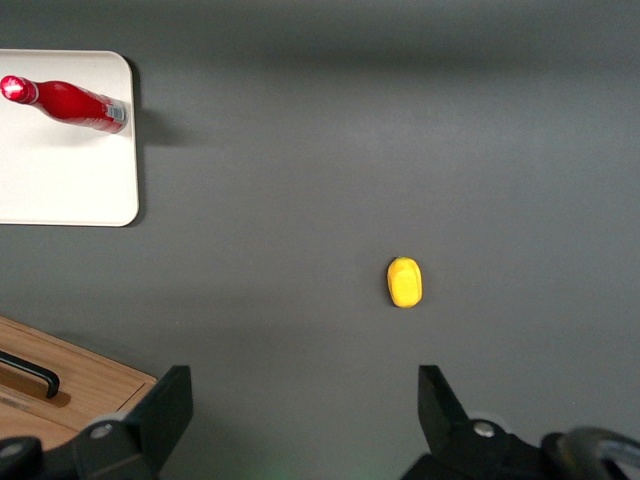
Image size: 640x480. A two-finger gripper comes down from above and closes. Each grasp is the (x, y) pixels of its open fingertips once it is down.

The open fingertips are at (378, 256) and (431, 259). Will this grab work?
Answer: No

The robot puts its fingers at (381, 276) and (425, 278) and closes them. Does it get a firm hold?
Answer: Yes

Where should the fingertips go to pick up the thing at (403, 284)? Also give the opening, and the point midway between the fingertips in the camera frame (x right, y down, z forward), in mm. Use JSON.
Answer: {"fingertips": [[381, 280], [424, 279]], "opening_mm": 69, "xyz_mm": [125, 63, 615]}

